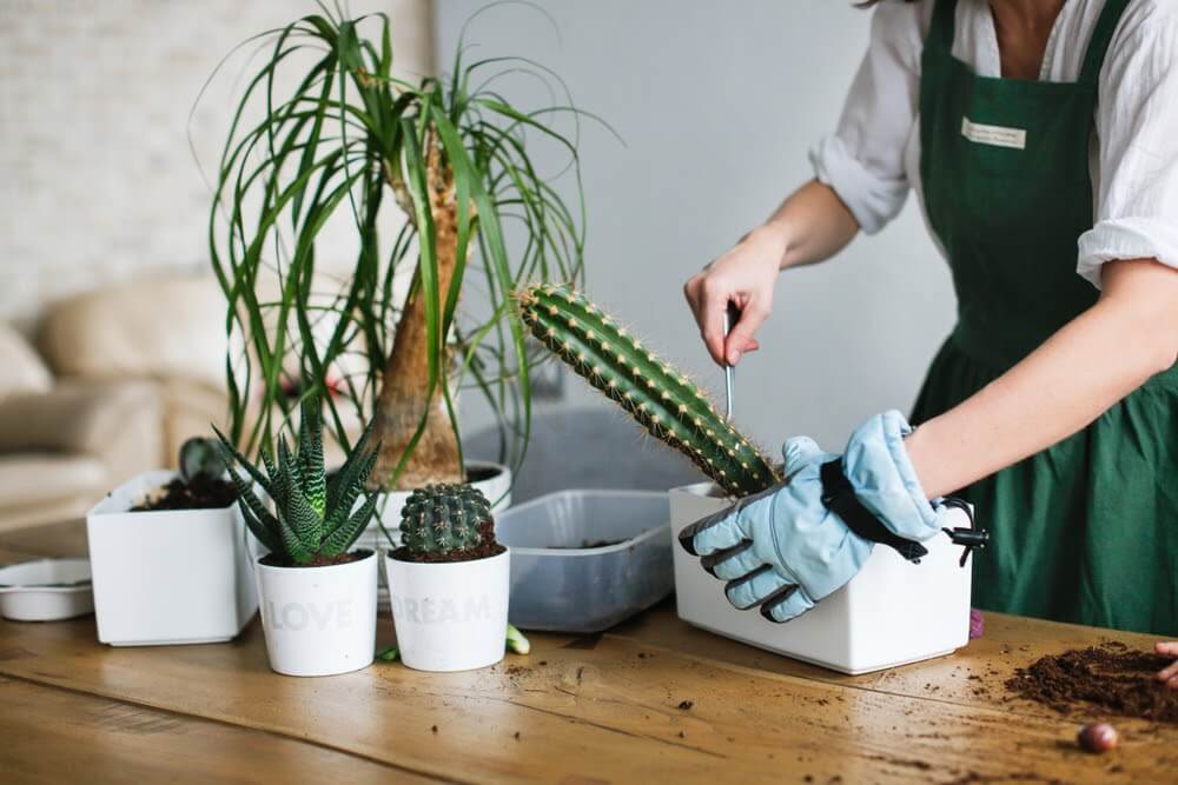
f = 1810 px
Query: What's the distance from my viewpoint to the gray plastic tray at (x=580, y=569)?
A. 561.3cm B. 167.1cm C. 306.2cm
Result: B. 167.1cm
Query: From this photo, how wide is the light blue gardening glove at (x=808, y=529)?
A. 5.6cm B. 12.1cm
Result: B. 12.1cm
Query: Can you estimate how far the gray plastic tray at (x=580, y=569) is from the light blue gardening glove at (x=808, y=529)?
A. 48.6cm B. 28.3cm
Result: B. 28.3cm
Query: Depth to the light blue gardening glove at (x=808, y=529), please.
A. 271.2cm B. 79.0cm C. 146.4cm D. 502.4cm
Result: C. 146.4cm
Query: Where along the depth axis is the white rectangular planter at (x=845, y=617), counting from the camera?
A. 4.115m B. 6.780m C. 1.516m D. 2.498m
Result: C. 1.516m
